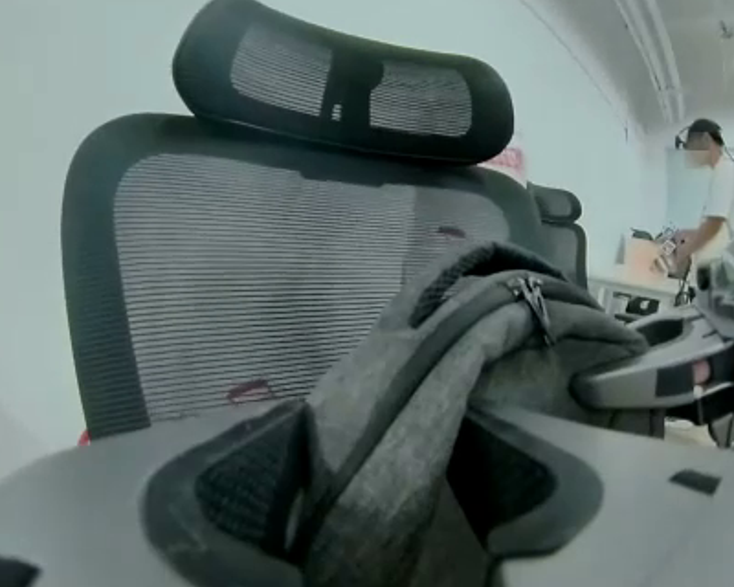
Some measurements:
Q1. i need the depth for the point at <292, 169>
No need to be exact.
A1. The camera is 25 centimetres from the point at <292, 169>.

Q2. From the camera's point of view, which is nearer: the point at <444, 127> or the point at <230, 35>?
A2. Should be the point at <230, 35>.

Q3. What is the depth value of the point at <399, 151>? No need to be exact.
A3. 28 centimetres from the camera.

Q4. Which lies at a shorter distance from the camera: the point at <278, 296> or the point at <386, 158>?
A4. The point at <278, 296>, by the look of it.

Q5. How far is the point at <386, 129> from where the picture was taken? No need to be exact.
A5. Its depth is about 27 centimetres.

